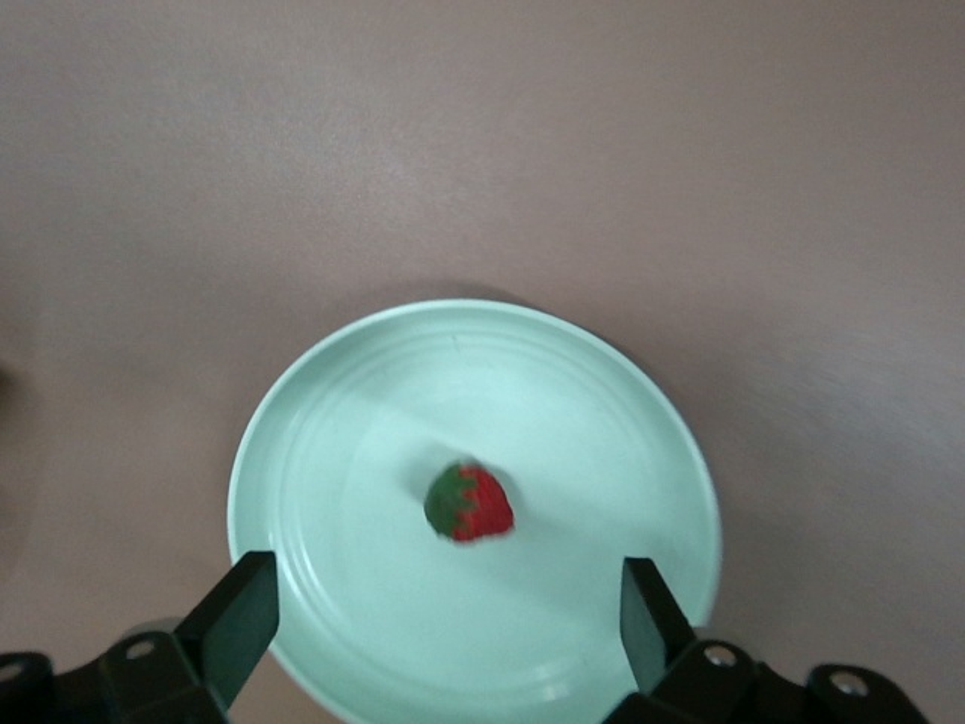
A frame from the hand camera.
the pale mint-green plate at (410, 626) separation from fingertips = 11.5 cm.
forward gap from the jaw tips along the gripper's axis to the strawberry = 6.4 cm.
lateral gap from the gripper to the strawberry = 0.3 cm right.
